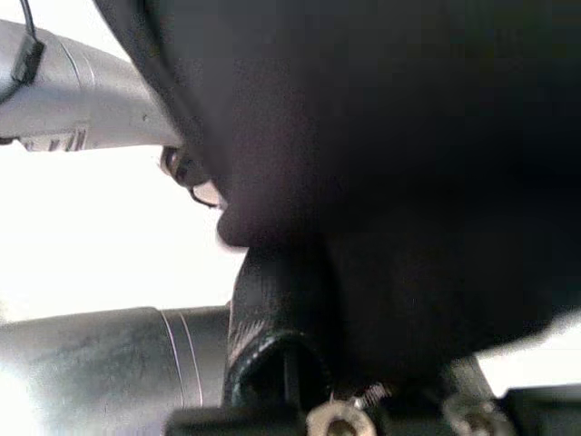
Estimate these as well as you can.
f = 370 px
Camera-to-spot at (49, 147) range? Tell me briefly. Depth: 26.0 cm.
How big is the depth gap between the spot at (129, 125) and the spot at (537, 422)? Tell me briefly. Depth difference is 24.5 cm.
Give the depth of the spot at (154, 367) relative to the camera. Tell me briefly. About 17.5 cm.
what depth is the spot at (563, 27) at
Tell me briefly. Estimated at 8.1 cm.
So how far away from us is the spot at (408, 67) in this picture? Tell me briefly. Its depth is about 8.9 cm.
